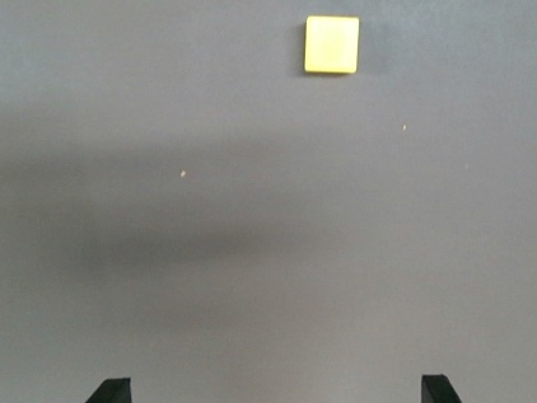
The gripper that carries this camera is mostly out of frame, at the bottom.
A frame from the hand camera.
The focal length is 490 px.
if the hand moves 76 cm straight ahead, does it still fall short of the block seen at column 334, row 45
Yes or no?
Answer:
no
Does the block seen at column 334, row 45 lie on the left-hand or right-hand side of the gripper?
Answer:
right
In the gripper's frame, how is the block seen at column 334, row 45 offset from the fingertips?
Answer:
right by 3.8 cm / up by 17.9 cm / forward by 33.9 cm
